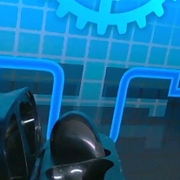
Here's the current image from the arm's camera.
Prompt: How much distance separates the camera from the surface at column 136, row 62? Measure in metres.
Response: 0.579m

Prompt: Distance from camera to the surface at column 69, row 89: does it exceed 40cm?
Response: yes

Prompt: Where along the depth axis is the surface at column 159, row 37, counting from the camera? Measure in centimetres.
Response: 58.1cm

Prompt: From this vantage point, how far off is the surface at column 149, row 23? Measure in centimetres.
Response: 56.5cm

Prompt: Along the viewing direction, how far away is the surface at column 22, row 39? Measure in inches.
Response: 19.6in

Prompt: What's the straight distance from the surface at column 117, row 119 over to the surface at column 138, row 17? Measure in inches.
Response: 7.0in

